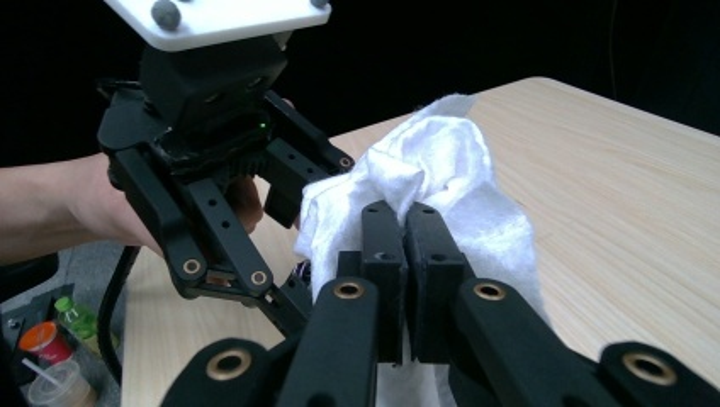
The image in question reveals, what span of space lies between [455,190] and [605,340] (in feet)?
0.645

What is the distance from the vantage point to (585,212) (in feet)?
1.064

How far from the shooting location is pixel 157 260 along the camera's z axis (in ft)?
1.069

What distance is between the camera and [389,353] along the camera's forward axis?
2.94 inches

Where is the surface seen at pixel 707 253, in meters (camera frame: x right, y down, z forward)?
(0.263, 0.038, 0.277)

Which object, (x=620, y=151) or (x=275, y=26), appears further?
(x=620, y=151)

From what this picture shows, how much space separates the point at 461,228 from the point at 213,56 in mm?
93

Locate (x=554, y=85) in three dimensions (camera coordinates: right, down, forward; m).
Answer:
(0.287, -0.174, 0.541)

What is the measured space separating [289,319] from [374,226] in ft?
0.210

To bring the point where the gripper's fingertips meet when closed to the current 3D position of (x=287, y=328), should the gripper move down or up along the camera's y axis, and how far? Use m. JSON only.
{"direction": "down", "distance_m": 0.039}

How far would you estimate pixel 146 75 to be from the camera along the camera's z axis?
0.121m

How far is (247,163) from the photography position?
0.159 metres

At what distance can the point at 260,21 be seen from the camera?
11.2 centimetres

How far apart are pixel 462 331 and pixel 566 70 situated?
1.366m

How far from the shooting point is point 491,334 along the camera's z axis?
0.181ft

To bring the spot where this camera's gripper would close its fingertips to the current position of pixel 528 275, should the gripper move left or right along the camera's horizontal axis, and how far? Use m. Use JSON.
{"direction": "right", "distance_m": 0.036}

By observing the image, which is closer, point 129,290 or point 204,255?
point 204,255

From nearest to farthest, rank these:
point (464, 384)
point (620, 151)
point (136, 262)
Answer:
1. point (464, 384)
2. point (136, 262)
3. point (620, 151)

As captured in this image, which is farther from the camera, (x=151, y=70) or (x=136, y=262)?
(x=136, y=262)

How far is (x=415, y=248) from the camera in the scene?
0.080 m

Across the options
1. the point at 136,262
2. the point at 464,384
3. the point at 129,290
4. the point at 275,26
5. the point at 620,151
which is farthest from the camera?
the point at 620,151

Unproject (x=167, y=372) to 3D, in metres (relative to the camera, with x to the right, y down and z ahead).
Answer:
(-0.127, 0.112, 0.242)

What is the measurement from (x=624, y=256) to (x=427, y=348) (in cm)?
28.3

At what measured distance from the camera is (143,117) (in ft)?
0.459

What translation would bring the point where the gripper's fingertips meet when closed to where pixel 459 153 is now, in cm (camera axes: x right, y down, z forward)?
(2.3, -2.2, 0.5)

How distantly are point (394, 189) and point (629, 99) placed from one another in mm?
1536

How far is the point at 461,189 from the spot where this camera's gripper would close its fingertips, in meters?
0.025
